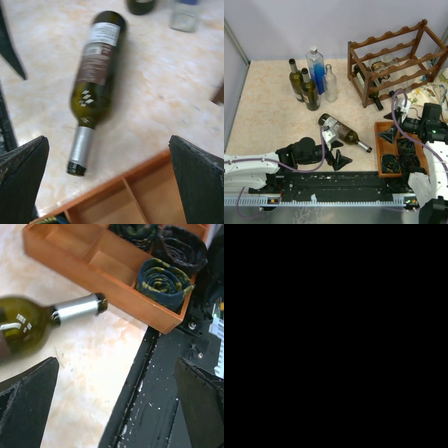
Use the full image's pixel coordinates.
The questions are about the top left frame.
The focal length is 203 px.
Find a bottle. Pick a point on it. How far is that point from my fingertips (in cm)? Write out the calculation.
Where the fingertips would meet: at (109, 141), depth ≈ 14.9 cm
Bottle: at (96, 79), depth ≈ 30.5 cm
Forward = object depth - fingertip depth = 30.5 - 14.9 = 15.6 cm
Right of the fingertips ≈ -2.3 cm
Down from the fingertips ≈ -7.1 cm
Total distance = √(forward² + right² + down²) = √(15.6² + (-2.3)² + (-7.1)²) = 17.3 cm
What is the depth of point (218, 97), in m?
0.328
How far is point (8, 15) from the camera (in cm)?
50.5
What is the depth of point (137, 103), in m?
0.361
